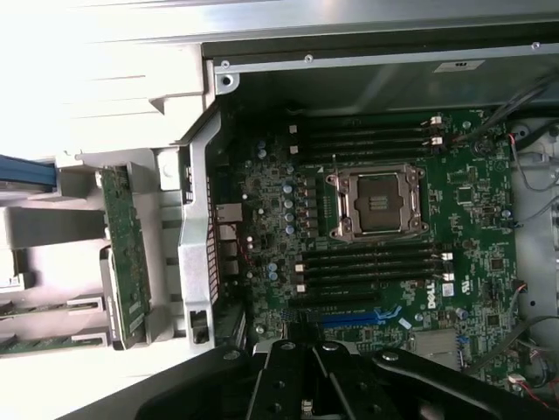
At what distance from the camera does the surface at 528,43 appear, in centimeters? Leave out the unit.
22.3

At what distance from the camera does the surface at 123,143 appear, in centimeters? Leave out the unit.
37.0

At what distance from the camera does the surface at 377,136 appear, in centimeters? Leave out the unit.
35.3

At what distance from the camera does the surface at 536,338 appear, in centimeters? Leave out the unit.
35.6

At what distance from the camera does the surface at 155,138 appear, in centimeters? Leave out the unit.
37.0

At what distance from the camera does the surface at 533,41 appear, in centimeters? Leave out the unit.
22.2

